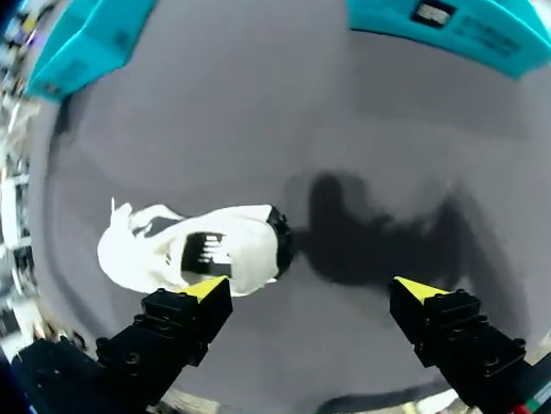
Query: Give me the depth of the spot at pixel (402, 132). Measure in cm. Write numbers in words.
Result: Twenty-four centimetres
Query: Checking: how far is the spot at pixel (194, 369) from my camera right now in cm? Write numbers in words.
Result: Thirty centimetres
Query: Estimate how far from the lens the spot at pixel (473, 318) is. Measure in cm. Write numbers in words.
Result: Five centimetres
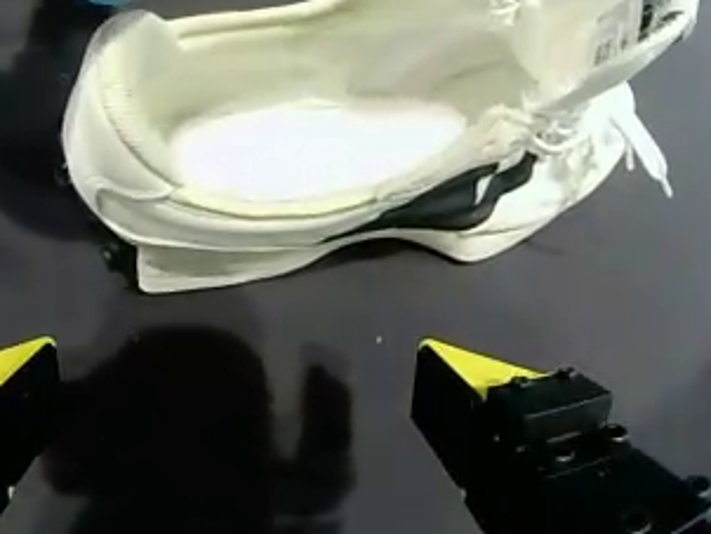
Query: Give me the depth of the spot at pixel (74, 250). Measure in cm. Write numbers in words.
Result: Nineteen centimetres
Query: Checking: how far is the spot at pixel (415, 351) from my camera right now in cm? Write numbers in words.
Result: Twenty-four centimetres
Query: Estimate how far from the lens the spot at pixel (267, 488) is. Measure in cm. Write numbers in words.
Result: Twenty-one centimetres
